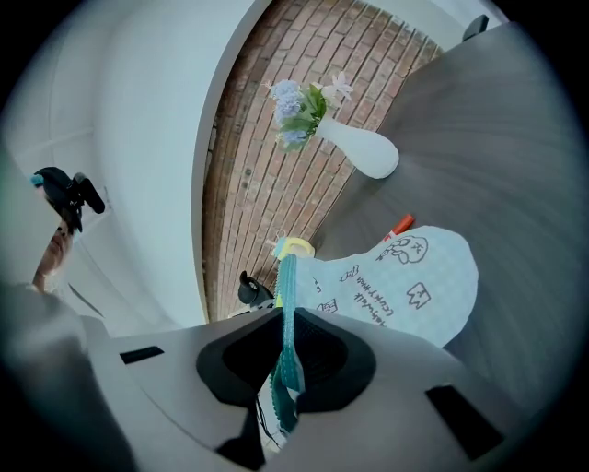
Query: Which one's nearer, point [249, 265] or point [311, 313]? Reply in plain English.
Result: Out of point [249, 265] and point [311, 313], closest to the camera is point [311, 313].
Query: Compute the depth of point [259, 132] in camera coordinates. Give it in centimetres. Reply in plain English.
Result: From the viewpoint of this photo, point [259, 132] is 52 cm away.
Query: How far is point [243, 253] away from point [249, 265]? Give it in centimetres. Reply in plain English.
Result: The straight-line distance between point [243, 253] and point [249, 265] is 10 cm.
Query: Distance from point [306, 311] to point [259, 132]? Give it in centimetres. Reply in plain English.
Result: The estimated distance from point [306, 311] to point [259, 132] is 69 cm.
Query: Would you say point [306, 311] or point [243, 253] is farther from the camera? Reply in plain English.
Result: Checking point [306, 311] against point [243, 253], the farther from the camera turns out to be point [243, 253].
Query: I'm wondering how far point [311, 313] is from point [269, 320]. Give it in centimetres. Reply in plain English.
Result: The straight-line distance between point [269, 320] and point [311, 313] is 3 cm.
